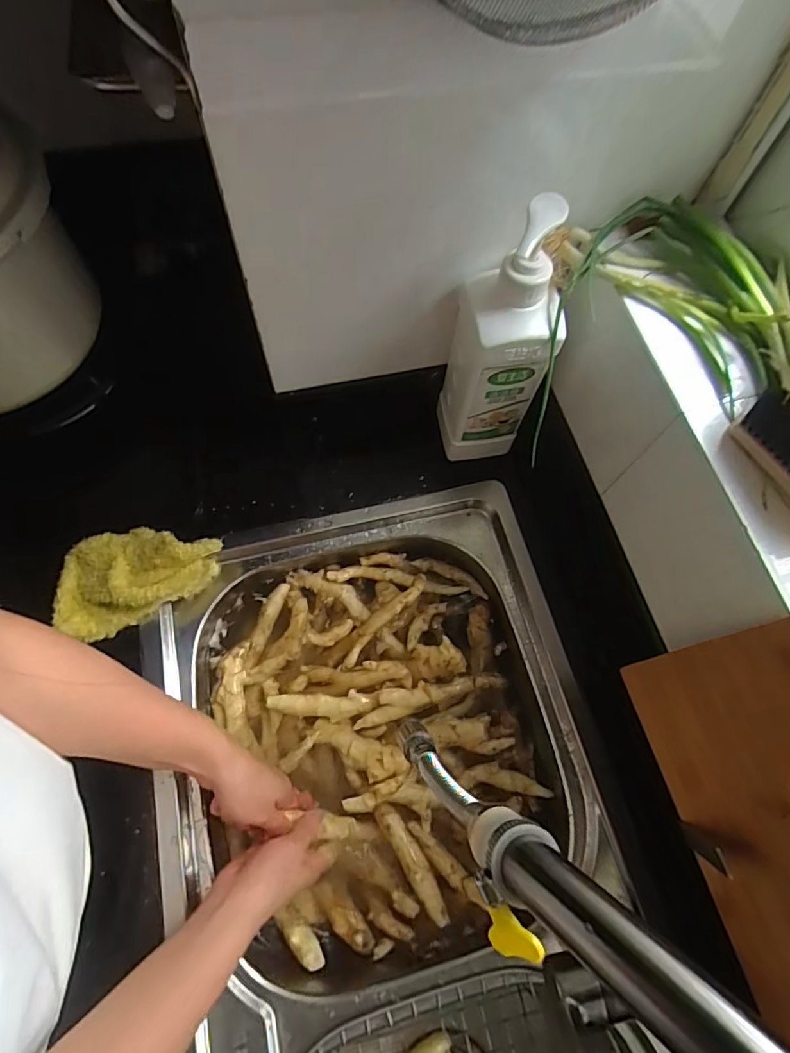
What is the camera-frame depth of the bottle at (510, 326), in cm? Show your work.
Edge pixels: (534, 198), (480, 459)
Real span across the view: about 25.0 cm
Span in pixels = sqrt((534 - 480)^2 + (459 - 198)^2) = 267 px
Focal length: about 510 px
Distance = focal length * real span / span in pixels = 510 * 25.0 / 267 = 47.8 cm
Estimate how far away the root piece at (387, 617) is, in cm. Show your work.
Edge pixels: (422, 580), (343, 663)
Real span across the view: about 12.6 cm
Span in pixels = sqrt((422 - 343)^2 + (663 - 580)^2) = 115 px
Distance = focal length * real span / span in pixels = 510 * 12.6 / 115 = 55.9 cm
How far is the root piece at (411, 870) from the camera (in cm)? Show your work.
Edge pixels: (383, 805), (446, 926)
Real span across the view: about 13.0 cm
Span in pixels = sqrt((446 - 383)^2 + (926 - 805)^2) = 136 px
Distance = focal length * real span / span in pixels = 510 * 13.0 / 136 = 48.8 cm
